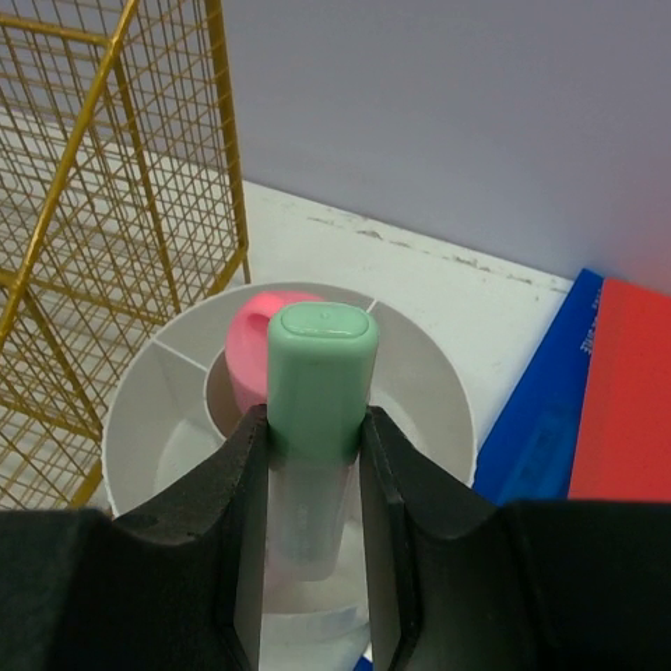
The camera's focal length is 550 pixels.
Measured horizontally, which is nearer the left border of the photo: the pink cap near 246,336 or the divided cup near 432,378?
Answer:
The pink cap.
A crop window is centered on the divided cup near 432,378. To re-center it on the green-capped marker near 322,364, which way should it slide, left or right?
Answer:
Left.
